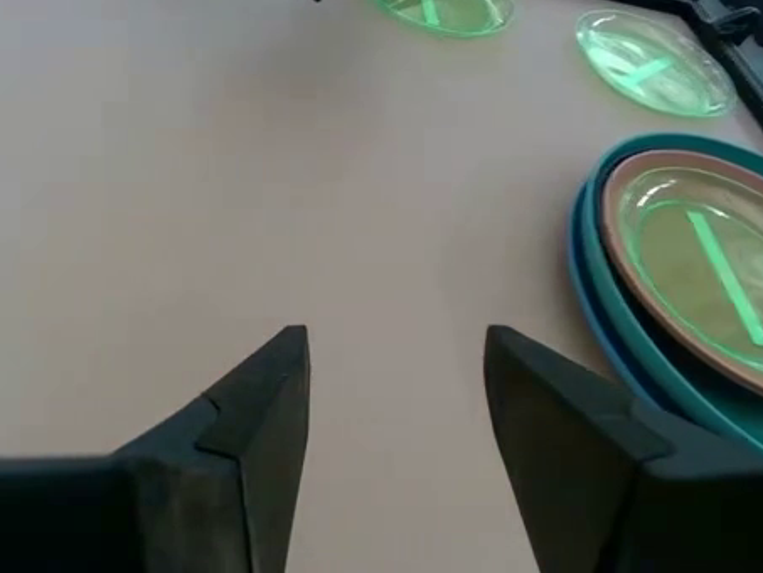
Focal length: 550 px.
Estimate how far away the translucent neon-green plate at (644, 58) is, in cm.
51.2
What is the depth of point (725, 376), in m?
0.289
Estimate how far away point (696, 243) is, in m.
0.353
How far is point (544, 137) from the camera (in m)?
0.410
